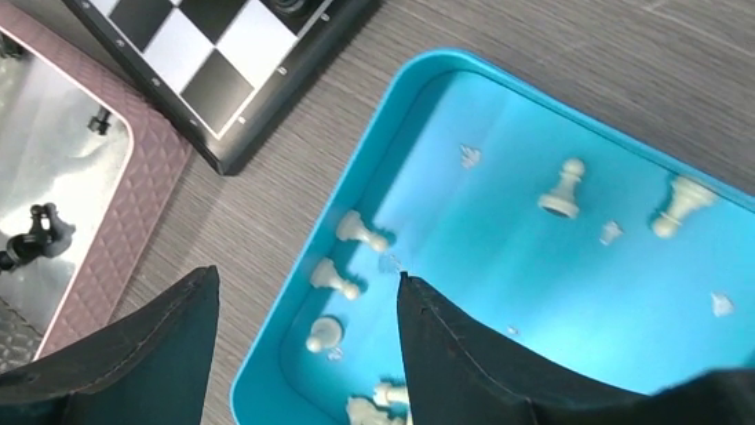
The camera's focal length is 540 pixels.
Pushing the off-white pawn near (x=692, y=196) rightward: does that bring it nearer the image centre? No.
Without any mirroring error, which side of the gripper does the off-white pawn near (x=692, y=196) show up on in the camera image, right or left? Right.
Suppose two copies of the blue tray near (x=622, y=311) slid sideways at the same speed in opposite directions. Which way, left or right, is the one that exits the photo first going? Right.
